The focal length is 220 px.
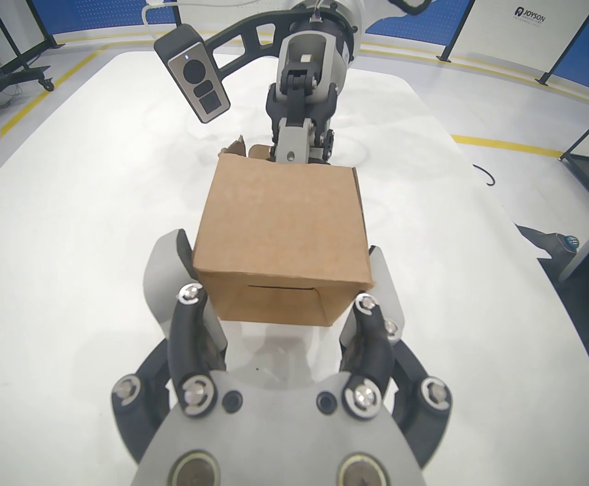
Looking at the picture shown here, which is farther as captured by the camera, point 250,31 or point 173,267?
point 250,31

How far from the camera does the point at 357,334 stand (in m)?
0.081

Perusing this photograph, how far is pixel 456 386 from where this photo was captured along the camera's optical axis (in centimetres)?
14.3

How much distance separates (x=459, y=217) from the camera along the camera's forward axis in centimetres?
23.5

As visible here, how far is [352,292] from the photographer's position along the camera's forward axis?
0.103 metres

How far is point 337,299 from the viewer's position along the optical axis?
0.111 meters

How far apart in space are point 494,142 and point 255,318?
6.997 feet

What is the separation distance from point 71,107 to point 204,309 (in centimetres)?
41.0

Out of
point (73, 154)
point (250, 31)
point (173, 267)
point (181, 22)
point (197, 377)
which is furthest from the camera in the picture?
point (181, 22)

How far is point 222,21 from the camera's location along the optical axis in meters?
2.128

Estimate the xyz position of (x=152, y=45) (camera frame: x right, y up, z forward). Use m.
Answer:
(-1.334, 2.079, 2.105)

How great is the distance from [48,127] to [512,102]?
319.6cm

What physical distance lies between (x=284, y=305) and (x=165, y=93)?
38.0 centimetres

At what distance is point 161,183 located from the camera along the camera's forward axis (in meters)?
0.224

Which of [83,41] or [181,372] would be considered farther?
[83,41]

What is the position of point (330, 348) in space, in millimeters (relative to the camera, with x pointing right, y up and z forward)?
(34, -70, 151)

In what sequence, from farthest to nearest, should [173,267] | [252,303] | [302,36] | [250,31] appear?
[250,31] → [302,36] → [252,303] → [173,267]

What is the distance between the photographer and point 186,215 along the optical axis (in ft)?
0.669

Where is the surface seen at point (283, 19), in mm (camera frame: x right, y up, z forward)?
(2, 187, 170)

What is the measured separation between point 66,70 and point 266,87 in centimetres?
277.2

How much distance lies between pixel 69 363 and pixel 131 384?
0.110 metres

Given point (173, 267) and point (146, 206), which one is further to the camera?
point (146, 206)

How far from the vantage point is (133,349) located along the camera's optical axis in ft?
0.456
